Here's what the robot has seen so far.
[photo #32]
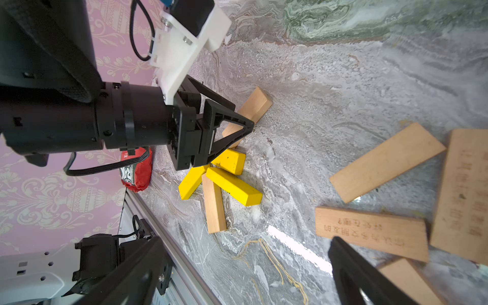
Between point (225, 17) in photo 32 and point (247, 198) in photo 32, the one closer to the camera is point (225, 17) in photo 32.
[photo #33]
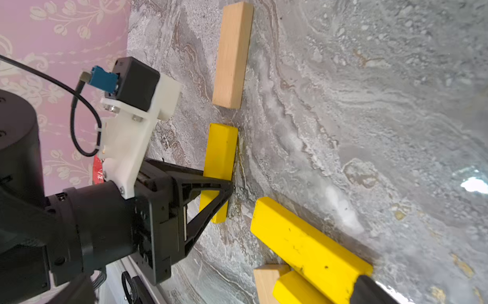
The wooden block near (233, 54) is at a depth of 24 centimetres.
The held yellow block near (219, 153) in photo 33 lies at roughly 26 centimetres from the camera.
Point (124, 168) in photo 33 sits 19 centimetres from the camera.
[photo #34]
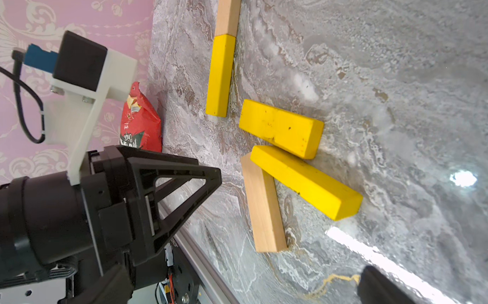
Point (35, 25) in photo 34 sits 46 centimetres from the camera.
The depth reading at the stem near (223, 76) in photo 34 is 28 centimetres.
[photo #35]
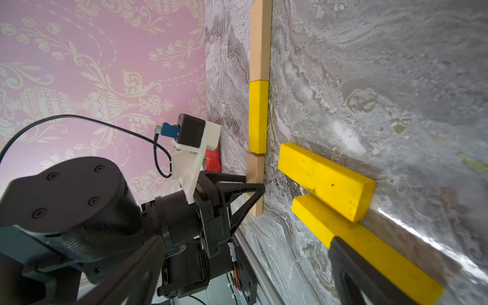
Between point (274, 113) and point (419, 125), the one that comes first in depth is point (419, 125).
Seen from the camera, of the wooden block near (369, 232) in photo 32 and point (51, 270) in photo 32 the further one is point (51, 270) in photo 32.
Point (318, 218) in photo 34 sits 20 centimetres from the camera.
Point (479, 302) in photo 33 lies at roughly 14 centimetres from the camera.
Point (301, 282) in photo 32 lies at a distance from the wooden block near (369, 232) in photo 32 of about 9 centimetres.
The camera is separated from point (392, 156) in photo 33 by 17 centimetres.
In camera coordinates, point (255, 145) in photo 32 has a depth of 25 centimetres.
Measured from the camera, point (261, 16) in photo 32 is 27 centimetres away.
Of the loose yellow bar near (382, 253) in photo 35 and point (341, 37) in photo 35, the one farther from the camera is point (341, 37) in photo 35.
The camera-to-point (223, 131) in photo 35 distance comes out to 40 centimetres.
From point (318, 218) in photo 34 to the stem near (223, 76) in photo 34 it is 18 centimetres.
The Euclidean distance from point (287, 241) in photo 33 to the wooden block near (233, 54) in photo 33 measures 16 centimetres.
